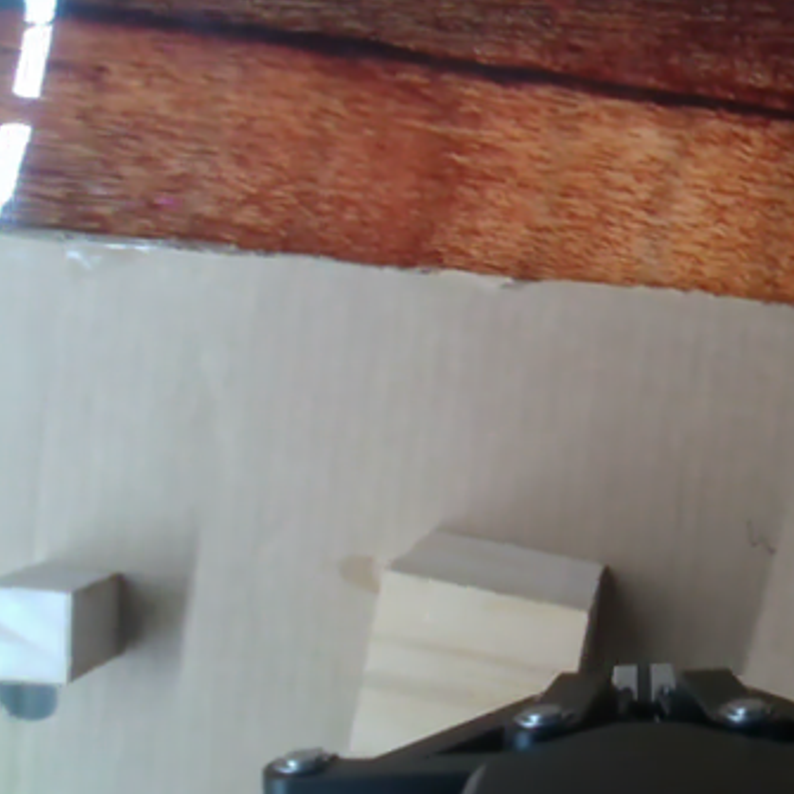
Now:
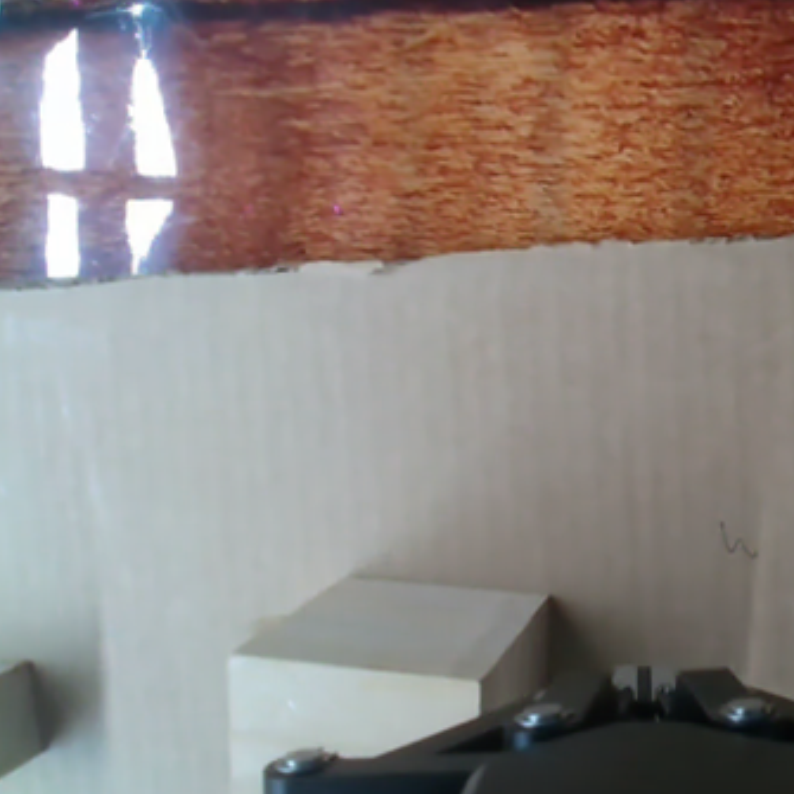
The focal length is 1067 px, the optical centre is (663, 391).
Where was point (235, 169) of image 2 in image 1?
[396, 184]
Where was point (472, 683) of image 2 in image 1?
[580, 613]
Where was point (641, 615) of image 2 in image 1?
[676, 589]
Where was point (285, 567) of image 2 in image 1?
[381, 516]
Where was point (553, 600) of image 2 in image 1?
[608, 569]
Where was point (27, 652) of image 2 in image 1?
[121, 565]
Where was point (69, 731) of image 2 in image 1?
[144, 640]
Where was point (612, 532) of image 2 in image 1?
[664, 519]
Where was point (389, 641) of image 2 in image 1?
[502, 578]
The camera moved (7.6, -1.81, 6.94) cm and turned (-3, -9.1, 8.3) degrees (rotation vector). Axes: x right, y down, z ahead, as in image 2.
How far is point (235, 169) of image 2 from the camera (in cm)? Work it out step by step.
Same point in image 1: (396, 184)
Lens distortion: small
With the camera's turn undone = (396, 184) rotated by (3, 9.1, -8.3) degrees = (538, 160)
Parallax in x = 538 - 235 = 303 px
Pixels from centre = 538 - 663 = -125 px
Depth = (focal length * move right - pixels from centre * move ahead) / parallax = (1067 * 7.6 - (-125) * 6.94) / 303 = (8109.2 - (-867.5)) / 303 = 8976.7 / 303 = 29.6 cm
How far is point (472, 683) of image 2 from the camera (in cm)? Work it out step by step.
Same point in image 1: (580, 613)
Lens distortion: small
With the camera's turn undone = (580, 613) rotated by (3, 9.1, -8.3) degrees = (778, 553)
Parallax in x = 778 - 472 = 306 px
Pixels from centre = 778 - 663 = 115 px
Depth = (focal length * move right - pixels from centre * move ahead) / parallax = (1067 * 7.6 - 115 * 6.94) / 306 = (8109.2 - 798.1) / 306 = 7311.1 / 306 = 23.9 cm
